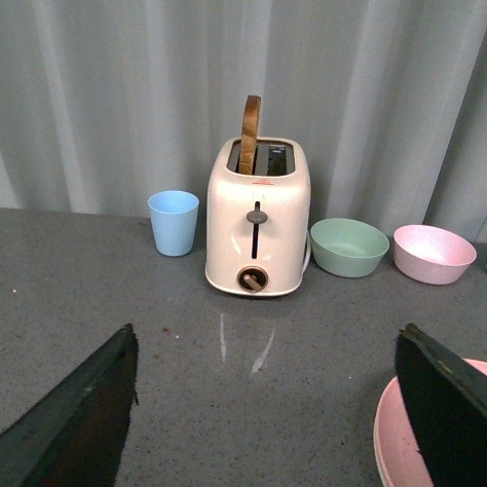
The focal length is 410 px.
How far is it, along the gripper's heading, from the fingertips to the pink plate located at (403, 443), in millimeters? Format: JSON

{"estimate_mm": 156}

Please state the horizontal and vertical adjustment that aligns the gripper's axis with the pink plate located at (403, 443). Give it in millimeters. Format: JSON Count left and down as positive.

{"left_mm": -151, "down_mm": 266}

